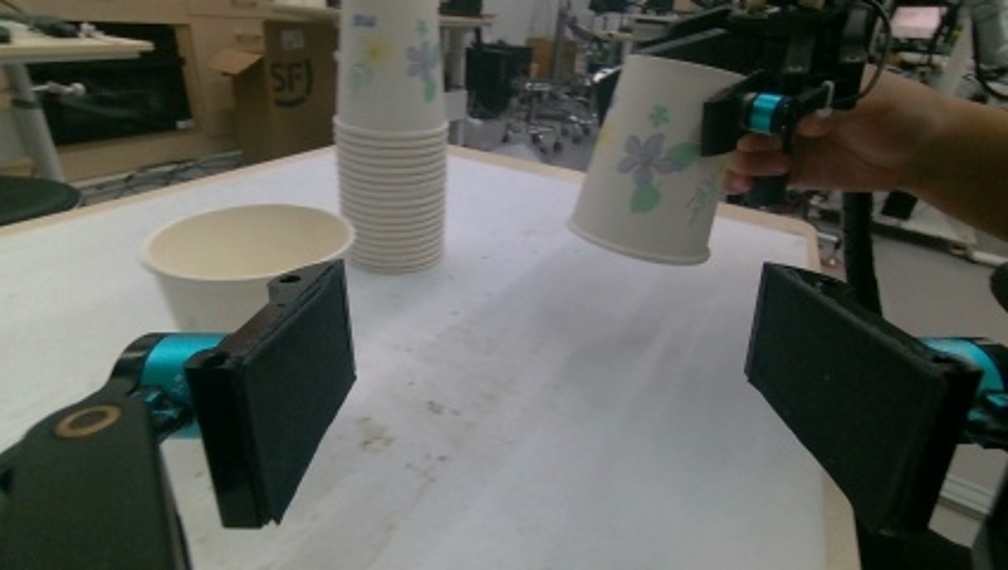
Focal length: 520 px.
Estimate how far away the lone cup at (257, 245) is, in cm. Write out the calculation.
Actual span ≈ 7.1 cm
Endpoints: (166, 296), (323, 209)
Span in the image = √((323 − 166)² + (296 − 209)²) = 179 px
Depth = focal length × actual span ÷ span in the image = 520 × 7.1 ÷ 179 = 20.6 cm
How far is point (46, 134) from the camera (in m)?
1.520
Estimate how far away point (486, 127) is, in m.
3.360
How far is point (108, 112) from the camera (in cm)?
216.7
